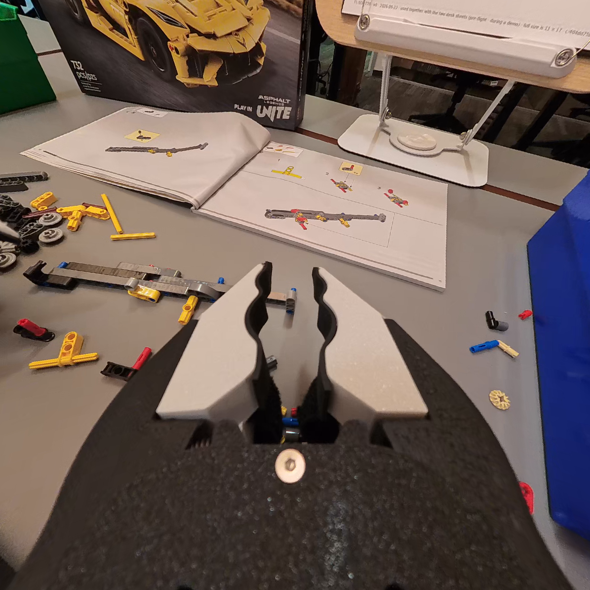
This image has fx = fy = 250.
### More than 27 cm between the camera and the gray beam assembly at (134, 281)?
No.

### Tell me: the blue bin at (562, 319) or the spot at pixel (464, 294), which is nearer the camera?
The blue bin at (562, 319).

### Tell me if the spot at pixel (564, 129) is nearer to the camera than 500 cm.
Yes.

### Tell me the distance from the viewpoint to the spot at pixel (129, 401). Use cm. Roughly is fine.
Approximately 7 cm.

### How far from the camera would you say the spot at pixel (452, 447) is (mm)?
Approximately 56 mm.

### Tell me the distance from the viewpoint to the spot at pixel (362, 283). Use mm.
Approximately 231 mm.

